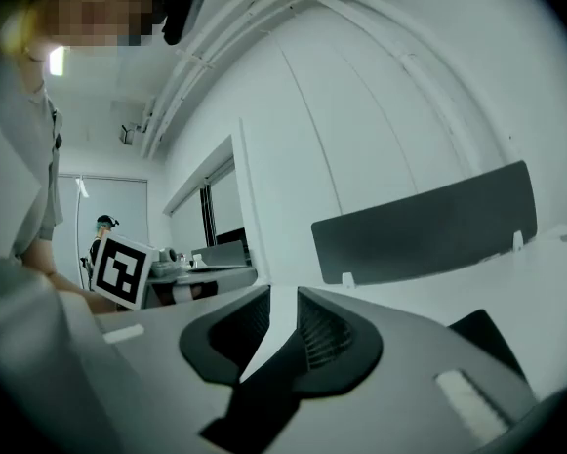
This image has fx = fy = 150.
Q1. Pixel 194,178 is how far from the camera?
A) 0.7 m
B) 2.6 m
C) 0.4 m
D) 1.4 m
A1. D

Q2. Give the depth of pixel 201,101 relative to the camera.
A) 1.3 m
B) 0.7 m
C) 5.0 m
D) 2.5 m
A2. A

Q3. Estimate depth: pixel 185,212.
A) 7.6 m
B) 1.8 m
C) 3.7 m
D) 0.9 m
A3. B

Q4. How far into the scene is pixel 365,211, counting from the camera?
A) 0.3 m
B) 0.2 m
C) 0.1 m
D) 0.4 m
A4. D

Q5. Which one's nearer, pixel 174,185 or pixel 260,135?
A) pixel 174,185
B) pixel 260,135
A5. B

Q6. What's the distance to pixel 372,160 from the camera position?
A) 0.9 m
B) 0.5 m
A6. B

